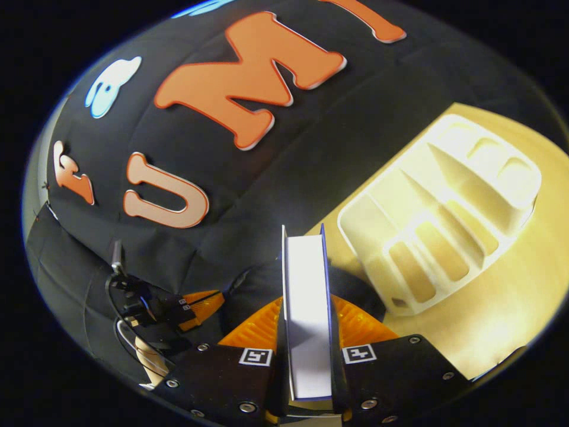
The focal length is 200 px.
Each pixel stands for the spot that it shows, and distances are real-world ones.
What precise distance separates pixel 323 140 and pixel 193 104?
294 mm

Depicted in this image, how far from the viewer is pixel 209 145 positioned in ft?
1.174

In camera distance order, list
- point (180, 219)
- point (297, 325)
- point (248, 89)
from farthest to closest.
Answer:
point (180, 219), point (248, 89), point (297, 325)

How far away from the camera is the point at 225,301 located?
0.342 metres

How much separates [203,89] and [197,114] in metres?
0.062

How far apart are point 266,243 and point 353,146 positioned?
390mm

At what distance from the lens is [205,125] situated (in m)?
0.328

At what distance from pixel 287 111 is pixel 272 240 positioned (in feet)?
1.309

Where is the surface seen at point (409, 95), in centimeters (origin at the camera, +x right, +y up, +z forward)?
(30.7, 34.9, 31.5)

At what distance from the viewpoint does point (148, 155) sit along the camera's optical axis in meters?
0.334

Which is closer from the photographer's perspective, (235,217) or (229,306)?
(229,306)

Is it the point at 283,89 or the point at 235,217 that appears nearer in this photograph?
the point at 283,89

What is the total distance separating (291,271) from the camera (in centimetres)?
13.0

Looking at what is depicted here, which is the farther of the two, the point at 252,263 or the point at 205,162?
the point at 252,263

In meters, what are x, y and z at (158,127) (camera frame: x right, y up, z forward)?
(-0.275, 0.208, 0.302)

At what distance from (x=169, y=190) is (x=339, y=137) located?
42.2 centimetres

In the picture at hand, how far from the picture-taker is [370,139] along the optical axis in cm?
39.5

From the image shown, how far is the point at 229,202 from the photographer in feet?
1.524

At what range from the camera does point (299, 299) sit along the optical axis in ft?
0.377

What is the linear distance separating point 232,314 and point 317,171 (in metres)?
0.407

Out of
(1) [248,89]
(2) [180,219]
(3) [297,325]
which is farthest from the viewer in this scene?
(2) [180,219]

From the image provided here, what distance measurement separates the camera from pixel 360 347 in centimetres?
5.8

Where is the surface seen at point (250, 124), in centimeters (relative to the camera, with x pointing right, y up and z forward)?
(-7.2, 20.4, 34.2)
